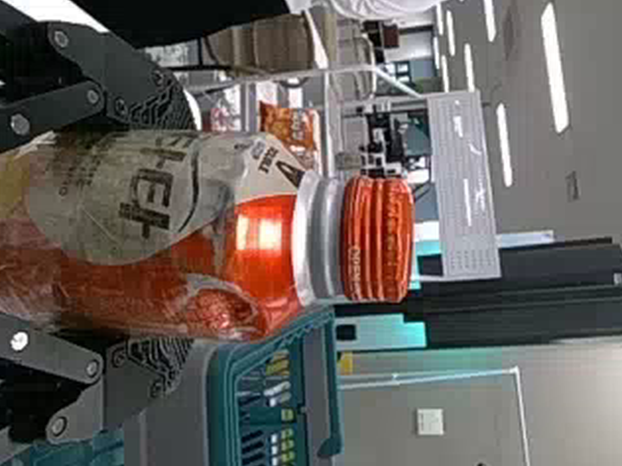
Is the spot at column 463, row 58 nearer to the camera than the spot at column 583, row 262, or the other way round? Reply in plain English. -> The spot at column 583, row 262 is closest.
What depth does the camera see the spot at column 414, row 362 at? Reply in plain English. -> Somewhere near 2.14 metres.
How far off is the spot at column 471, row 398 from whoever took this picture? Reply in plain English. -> About 2.05 metres from the camera.
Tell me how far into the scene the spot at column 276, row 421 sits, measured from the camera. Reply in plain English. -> 0.52 metres.
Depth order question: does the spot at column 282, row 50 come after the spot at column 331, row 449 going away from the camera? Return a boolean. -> True
